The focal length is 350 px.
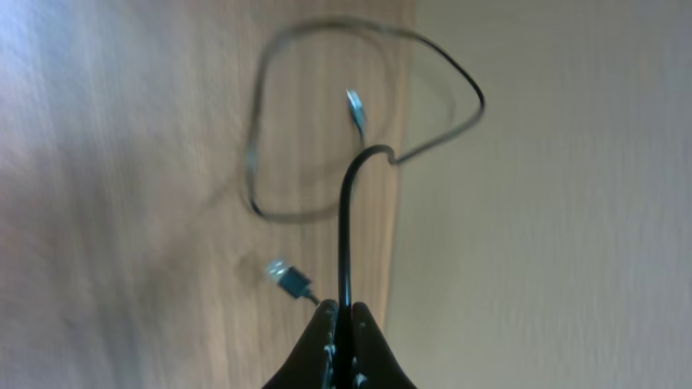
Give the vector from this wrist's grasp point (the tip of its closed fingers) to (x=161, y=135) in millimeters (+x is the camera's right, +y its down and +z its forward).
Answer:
(-110, -70, 114)

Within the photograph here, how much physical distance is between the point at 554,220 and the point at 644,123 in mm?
83

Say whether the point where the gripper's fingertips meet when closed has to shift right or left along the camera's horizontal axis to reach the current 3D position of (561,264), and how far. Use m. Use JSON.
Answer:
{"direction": "right", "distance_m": 0.161}

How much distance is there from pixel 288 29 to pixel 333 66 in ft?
0.159

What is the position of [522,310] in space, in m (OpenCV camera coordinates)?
(0.143, 0.094, 0.284)

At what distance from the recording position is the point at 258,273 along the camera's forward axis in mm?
274

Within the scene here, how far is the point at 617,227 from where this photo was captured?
0.231 metres

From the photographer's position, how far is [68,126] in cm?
17.9

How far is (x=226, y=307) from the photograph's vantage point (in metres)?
0.260

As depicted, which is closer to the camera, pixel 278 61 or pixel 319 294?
pixel 278 61

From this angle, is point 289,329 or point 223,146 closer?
point 223,146

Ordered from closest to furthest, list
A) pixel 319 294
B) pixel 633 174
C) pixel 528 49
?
pixel 633 174, pixel 528 49, pixel 319 294

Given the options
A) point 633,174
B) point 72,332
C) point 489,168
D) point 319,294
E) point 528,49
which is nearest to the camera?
point 72,332

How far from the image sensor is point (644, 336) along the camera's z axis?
0.227 meters

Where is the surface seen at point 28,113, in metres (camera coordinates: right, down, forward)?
(-0.154, -0.040, 0.168)

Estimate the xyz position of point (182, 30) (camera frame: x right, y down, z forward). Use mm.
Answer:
(-98, -98, 207)

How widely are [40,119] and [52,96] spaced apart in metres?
0.013

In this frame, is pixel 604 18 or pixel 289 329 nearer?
pixel 604 18

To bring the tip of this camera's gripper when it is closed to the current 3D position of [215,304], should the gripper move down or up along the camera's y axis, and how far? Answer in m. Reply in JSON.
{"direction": "down", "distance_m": 0.045}

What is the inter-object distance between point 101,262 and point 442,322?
0.290 metres

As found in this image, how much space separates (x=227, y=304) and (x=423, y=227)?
194mm

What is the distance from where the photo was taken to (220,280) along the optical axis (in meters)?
0.253

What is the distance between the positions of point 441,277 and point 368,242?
0.079 meters

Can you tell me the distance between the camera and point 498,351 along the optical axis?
30.3 centimetres

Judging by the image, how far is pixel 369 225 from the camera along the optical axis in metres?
0.351

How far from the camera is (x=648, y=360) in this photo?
226 millimetres

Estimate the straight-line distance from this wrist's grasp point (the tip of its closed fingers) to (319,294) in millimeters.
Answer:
236
